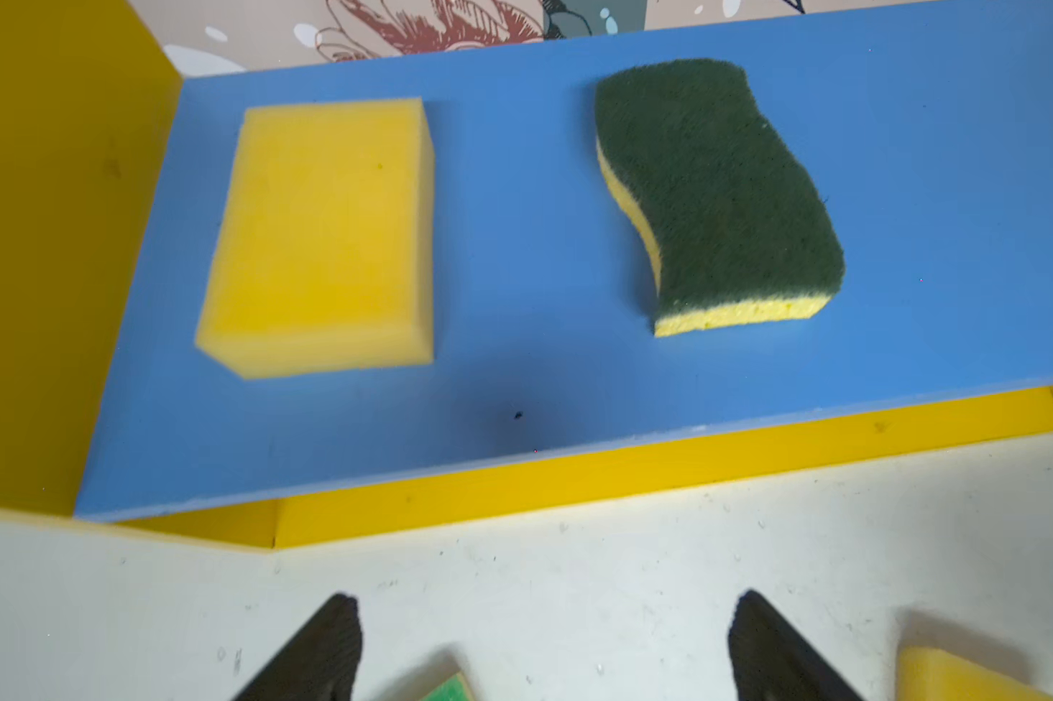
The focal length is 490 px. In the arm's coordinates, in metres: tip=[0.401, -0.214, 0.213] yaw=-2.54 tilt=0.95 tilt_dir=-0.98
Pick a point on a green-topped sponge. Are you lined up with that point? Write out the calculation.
Green-topped sponge: at (713, 190)
Going straight down, the gripper lands at: (535, 611)
Gap right in the picture ~ 0.068 m
Gap up in the picture ~ 0.131 m
Picture right, in the arm's axes = (cos(yaw), sin(yaw)) = (cos(-2.54), sin(-2.54)) = (-0.824, -0.566)
Picture up, in the arm's axes = (-sin(yaw), cos(yaw)) = (0.566, -0.824)
Move = gap right * picture right + gap up * picture up = 0.068 * (-0.824, -0.566) + 0.131 * (0.566, -0.824) = (0.018, -0.146) m
Target = tip + move = (0.401, -0.214) + (0.018, -0.146) = (0.419, -0.360) m
Distance to move = sqrt(0.018**2 + (-0.146)**2) = 0.147 m
Lined up (within 0.02 m)? 0.147 >= 0.02, so no
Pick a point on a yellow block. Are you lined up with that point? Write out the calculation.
Yellow block: at (320, 280)
Going straight down, the gripper lands at: (535, 611)
Gap right in the picture ~ -0.071 m
Gap up in the picture ~ 0.093 m
Picture right, in the arm's axes = (cos(yaw), sin(yaw)) = (cos(-2.54), sin(-2.54)) = (-0.824, -0.566)
Picture up, in the arm's axes = (-sin(yaw), cos(yaw)) = (0.566, -0.824)
Move = gap right * picture right + gap up * picture up = -0.071 * (-0.824, -0.566) + 0.093 * (0.566, -0.824) = (0.111, -0.036) m
Target = tip + move = (0.401, -0.214) + (0.111, -0.036) = (0.512, -0.250) m
Distance to move = sqrt(0.111**2 + (-0.036)**2) = 0.117 m
Lined up (within 0.02 m)? 0.117 >= 0.02, so no
